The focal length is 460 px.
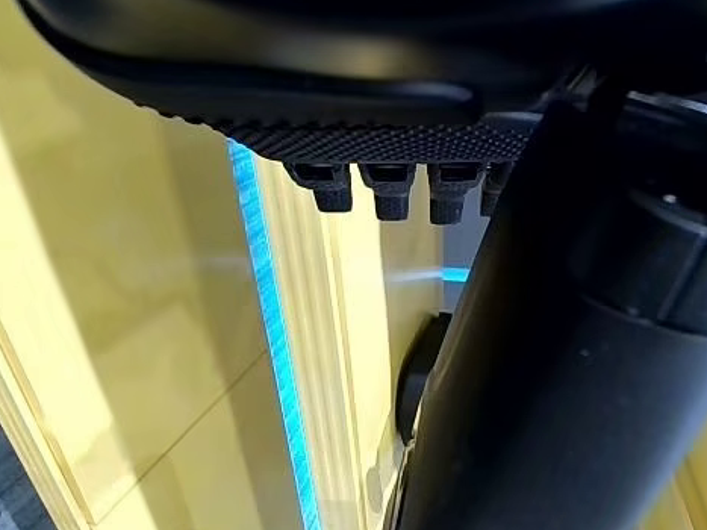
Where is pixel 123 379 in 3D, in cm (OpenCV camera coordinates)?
(-31.2, 15.7, 70.0)

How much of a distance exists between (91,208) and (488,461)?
26.21 inches

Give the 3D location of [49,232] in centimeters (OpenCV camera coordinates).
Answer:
(-34.7, -3.9, 59.5)

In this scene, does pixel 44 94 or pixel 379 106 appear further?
pixel 44 94

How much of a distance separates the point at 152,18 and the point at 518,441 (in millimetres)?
70

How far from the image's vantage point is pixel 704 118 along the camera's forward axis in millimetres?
46

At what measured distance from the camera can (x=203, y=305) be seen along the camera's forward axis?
0.81 metres

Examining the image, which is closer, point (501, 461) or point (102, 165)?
point (501, 461)

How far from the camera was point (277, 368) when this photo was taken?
39.32 inches

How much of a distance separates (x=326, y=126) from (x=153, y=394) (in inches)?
30.01

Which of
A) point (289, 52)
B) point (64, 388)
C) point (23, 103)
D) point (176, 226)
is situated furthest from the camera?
point (176, 226)

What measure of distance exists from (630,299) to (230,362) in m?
0.89

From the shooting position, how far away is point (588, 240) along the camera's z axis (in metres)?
0.05

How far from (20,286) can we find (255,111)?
62.1 centimetres

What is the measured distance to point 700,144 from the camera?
0.153ft

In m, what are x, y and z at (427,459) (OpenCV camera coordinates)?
(0.013, 0.035, 0.082)

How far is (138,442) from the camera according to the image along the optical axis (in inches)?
28.98

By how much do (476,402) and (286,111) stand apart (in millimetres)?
51

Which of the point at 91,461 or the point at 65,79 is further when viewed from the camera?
the point at 91,461

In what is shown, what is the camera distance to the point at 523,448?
65mm

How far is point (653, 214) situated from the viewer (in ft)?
0.15

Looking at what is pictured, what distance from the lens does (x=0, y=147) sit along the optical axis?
54.1 centimetres

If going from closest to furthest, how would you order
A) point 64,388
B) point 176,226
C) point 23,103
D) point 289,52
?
point 289,52 < point 23,103 < point 64,388 < point 176,226
